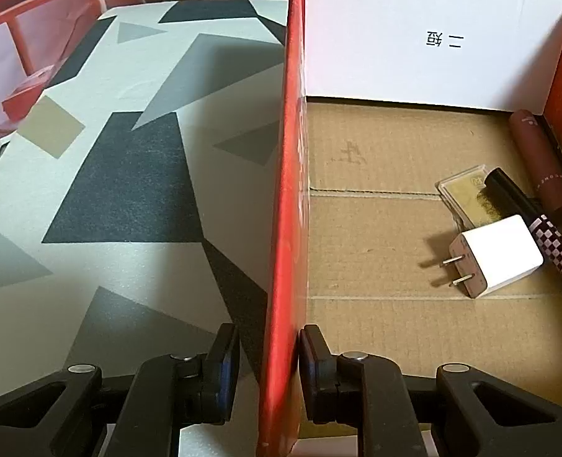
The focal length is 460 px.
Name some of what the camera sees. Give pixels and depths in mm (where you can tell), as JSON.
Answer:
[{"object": "maroon tube", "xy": [543, 166], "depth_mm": 297}, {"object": "white charger plug", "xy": [497, 256], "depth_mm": 250}, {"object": "red strawberry-print carton", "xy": [283, 178], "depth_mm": 141}, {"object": "small clear case", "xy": [469, 194]}]

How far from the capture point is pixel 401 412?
0.075m

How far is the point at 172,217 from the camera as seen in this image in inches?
11.93

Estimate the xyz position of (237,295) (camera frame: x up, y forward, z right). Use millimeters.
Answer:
(-39, 266, -25)

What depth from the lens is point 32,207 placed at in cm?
31.3

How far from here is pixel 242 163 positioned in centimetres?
33.4

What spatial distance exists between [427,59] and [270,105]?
134mm

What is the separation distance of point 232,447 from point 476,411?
0.164 meters

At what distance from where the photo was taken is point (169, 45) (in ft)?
1.462

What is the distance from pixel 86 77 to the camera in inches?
16.43

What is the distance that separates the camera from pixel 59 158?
344 millimetres

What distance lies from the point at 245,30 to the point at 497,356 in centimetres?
39.5

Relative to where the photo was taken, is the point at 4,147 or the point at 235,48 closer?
the point at 235,48

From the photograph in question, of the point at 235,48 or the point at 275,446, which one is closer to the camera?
the point at 275,446

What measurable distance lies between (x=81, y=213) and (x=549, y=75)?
384 mm

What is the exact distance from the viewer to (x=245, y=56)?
0.426 m

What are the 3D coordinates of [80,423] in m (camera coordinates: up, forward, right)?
(-0.038, 0.078, -0.039)

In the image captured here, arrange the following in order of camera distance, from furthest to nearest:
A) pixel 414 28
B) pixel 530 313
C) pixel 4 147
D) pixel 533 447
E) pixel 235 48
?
pixel 4 147, pixel 235 48, pixel 414 28, pixel 530 313, pixel 533 447
